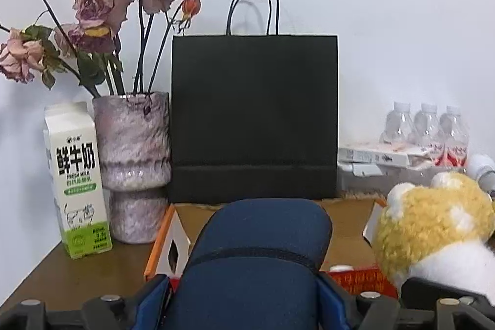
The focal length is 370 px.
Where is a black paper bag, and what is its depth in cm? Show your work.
Position in the image: (255, 103)
Edges: (172, 97), (337, 99)
Span in pixels = √((337 − 172)² + (99 − 97)²) = 165 px
Actual span ≈ 24.6 cm
Distance = focal length × actual span / span in pixels = 370 × 24.6 / 165 = 55.2 cm
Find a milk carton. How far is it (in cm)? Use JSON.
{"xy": [71, 136], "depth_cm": 48.0}
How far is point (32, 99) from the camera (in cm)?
61.2
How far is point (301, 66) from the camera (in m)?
0.511
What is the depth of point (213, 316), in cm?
11.8
